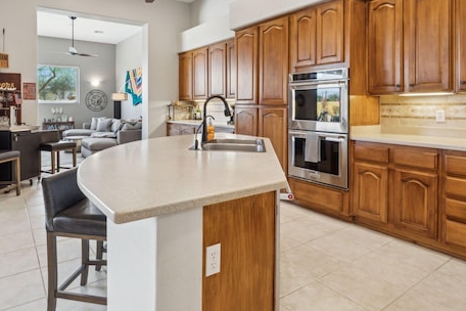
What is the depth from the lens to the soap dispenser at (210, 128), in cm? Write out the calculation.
Opposite edges: (210, 115), (210, 141)
Actual size across the view ≈ 20.6 cm
Apparent size = 141 - 115 = 26 px
Focal length ≈ 310 px
Depth = focal length × actual size / apparent size = 310 × 20.6 / 26 = 245.6 cm
